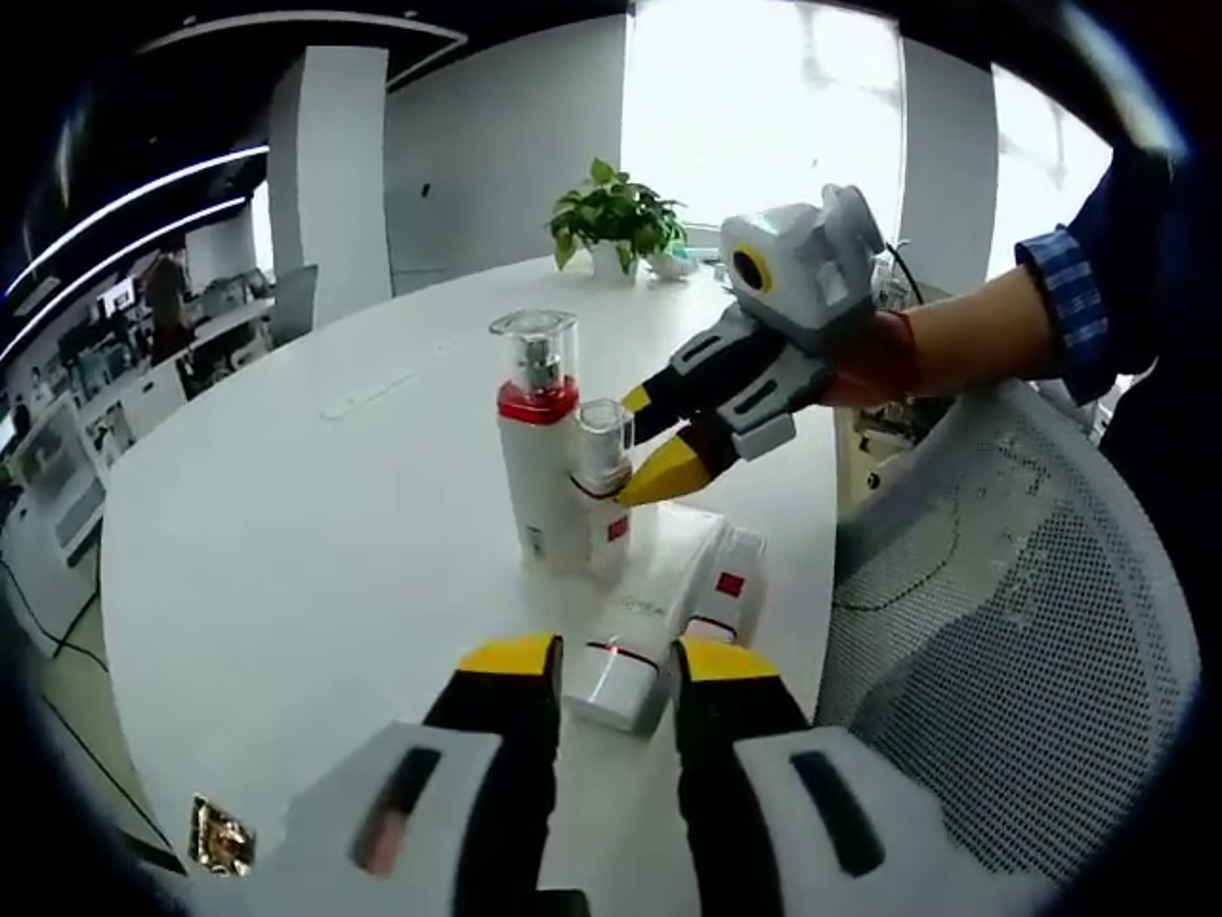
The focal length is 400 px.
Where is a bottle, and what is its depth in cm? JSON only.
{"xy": [537, 400], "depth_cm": 19.5}
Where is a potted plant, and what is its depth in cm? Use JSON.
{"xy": [613, 214], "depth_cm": 94.3}
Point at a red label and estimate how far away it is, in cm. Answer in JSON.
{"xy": [732, 583], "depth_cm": 22.7}
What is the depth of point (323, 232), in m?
1.874
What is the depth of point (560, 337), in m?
0.183
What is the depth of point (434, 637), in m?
0.217
